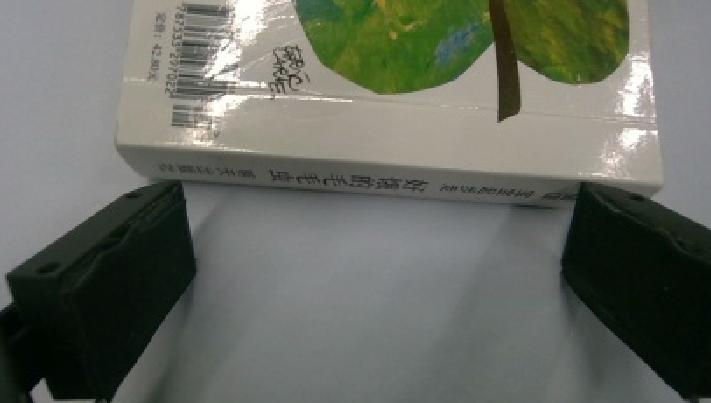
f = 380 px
Is pixel [407, 20] farther from the camera than pixel [48, 123]?
No
is pixel [291, 367] further away than 20 cm from cam
No
Where along the depth axis is pixel [512, 193], counting from the camera? No need to be exact.
9 cm
Compute the depth of pixel [323, 98] in camera coordinates. No need to be exact.
8 cm
What's the spatial distance between pixel [291, 367] and pixel [323, 98]? No need to be exact.
6 cm
Please estimate how far pixel [407, 20] lies from pixel [407, 318]. No need to be exact.
7 cm
what depth is pixel [407, 318] at
No need to be exact.
9 cm
So how far away from us is pixel [146, 374] in this picture? No need to be exact.
8 cm
